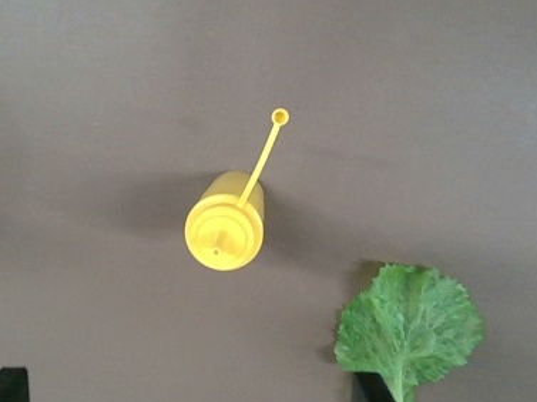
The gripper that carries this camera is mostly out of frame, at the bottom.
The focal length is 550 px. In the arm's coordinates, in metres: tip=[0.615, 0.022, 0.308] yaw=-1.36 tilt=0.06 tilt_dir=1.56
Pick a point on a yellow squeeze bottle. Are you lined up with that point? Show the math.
Yellow squeeze bottle: pixel (222, 231)
Spot straight below the gripper: (224, 258)
Gap right in the picture ≈ -0.001 m
Gap up in the picture ≈ 0.016 m
Picture right, in the arm's axes = (cos(yaw), sin(yaw)) = (cos(-1.36), sin(-1.36)) = (0.209, -0.978)
Picture up, in the arm's axes = (-sin(yaw), cos(yaw)) = (0.978, 0.209)
Move = gap right · picture right + gap up · picture up = -0.001 · (0.209, -0.978) + 0.016 · (0.978, 0.209) = (0.015, 0.004) m
Goal = tip + move = (0.615, 0.022) + (0.015, 0.004) = (0.630, 0.026) m
Length of the move = √(0.015² + 0.004²) = 0.016 m
Lined up (within 0.02 m)? 0.016 < 0.02, so yes
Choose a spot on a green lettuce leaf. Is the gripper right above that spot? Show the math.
Green lettuce leaf: pixel (413, 327)
Spot straight below the gripper: (224, 258)
Gap right in the picture ≈ 0.148 m
Gap up in the picture ≈ -0.093 m
Picture right, in the arm's axes = (cos(yaw), sin(yaw)) = (cos(-1.36), sin(-1.36)) = (0.209, -0.978)
Picture up, in the arm's axes = (-sin(yaw), cos(yaw)) = (0.978, 0.209)
Move = gap right · picture right + gap up · picture up = 0.148 · (0.209, -0.978) + (-0.093) · (0.978, 0.209) = (-0.060, -0.164) m
Goal = tip + move = (0.615, 0.022) + (-0.060, -0.164) = (0.555, -0.142) m
Length of the move = √((-0.060)² + (-0.164)²) = 0.175 m
Lined up (within 0.02 m)? 0.175 ≥ 0.02, so no
